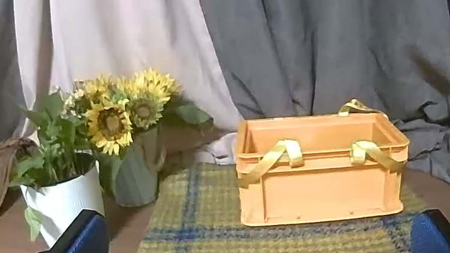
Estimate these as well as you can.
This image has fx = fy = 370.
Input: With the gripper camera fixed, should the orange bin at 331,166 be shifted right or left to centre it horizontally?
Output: left
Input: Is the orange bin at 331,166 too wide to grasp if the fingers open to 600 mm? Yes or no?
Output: no
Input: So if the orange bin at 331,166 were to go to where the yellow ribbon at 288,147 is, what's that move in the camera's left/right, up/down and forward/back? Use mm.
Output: left: 70 mm, up: 32 mm, back: 9 mm
